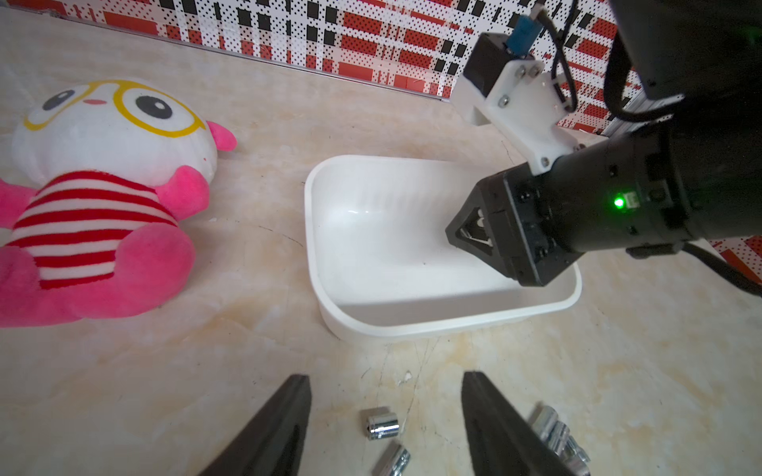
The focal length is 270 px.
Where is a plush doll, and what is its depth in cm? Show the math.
Location: (115, 147)
Endpoints: (118, 79), (118, 317)
Size in pixels = 317 − 79 = 238 px
Real size ≈ 16.1 cm
Depth = focal length × real size ÷ size in pixels = 270 × 16.1 ÷ 238 = 18.3 cm
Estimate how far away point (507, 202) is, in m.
0.168
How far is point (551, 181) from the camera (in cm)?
16.2
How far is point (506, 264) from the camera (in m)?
0.181
